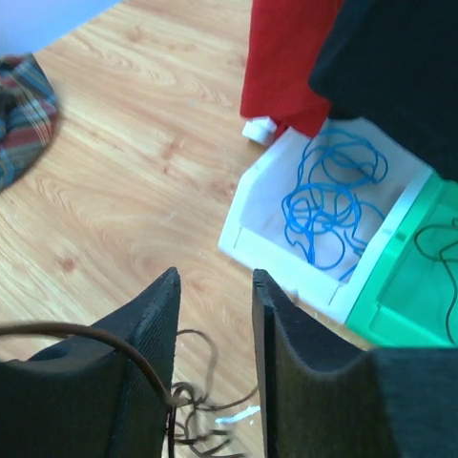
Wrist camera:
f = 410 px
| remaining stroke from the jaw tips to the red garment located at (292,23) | 0.181 m |
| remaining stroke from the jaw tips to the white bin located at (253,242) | 0.124 m |
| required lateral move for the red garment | right |
